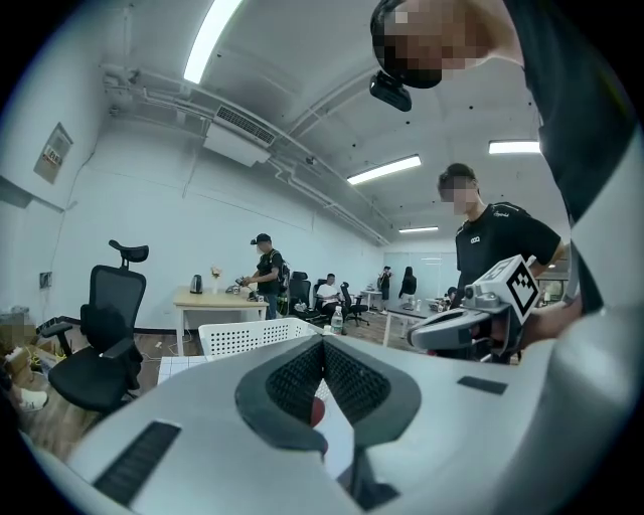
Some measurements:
As the crow flies, the surface at (440, 160) to the surface at (313, 270) is 12.0 feet.
From the lens, the surface at (343, 233) is about 14.3 feet away.
Measured from the camera, the surface at (392, 321) is 13.0 feet away.
The estimated depth of the surface at (313, 270) from the camera is 11.6 feet.
In camera coordinates, the surface at (182, 301) has a depth of 3.7 feet.
The depth of the surface at (440, 160) is 7.5 feet.
From where the picture was taken, the surface at (270, 342) is about 1.6 feet away.
